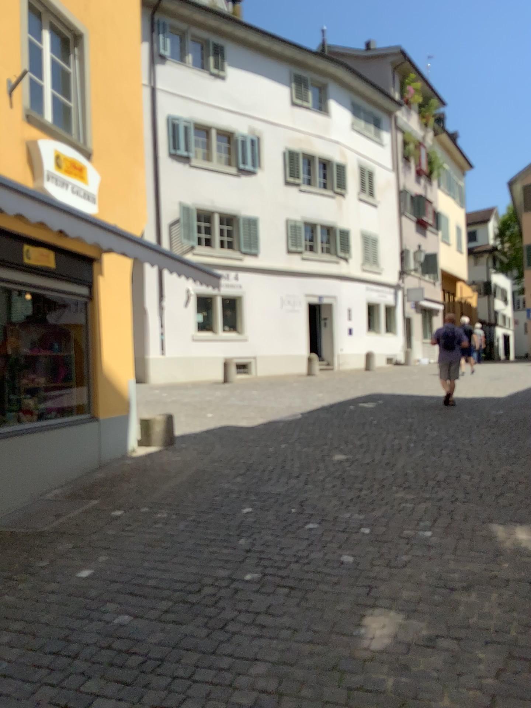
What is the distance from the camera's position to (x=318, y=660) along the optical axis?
8.94 ft

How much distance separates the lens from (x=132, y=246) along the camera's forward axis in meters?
4.48

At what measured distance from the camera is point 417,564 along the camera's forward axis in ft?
12.3

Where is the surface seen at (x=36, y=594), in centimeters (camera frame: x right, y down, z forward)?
(-143, 150, 360)

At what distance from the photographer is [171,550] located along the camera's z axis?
4.22 metres

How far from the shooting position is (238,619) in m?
3.15

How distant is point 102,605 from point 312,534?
1641 millimetres

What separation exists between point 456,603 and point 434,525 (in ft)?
4.16

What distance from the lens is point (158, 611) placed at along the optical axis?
330 cm

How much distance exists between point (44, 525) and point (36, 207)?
288 centimetres

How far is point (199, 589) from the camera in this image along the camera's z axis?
356 cm

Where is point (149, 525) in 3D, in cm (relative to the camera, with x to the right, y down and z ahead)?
(-97, 143, 480)

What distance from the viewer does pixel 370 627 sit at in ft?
9.85

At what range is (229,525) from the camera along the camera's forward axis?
4668 mm

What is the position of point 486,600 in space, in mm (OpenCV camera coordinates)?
(1222, 1377, 3225)
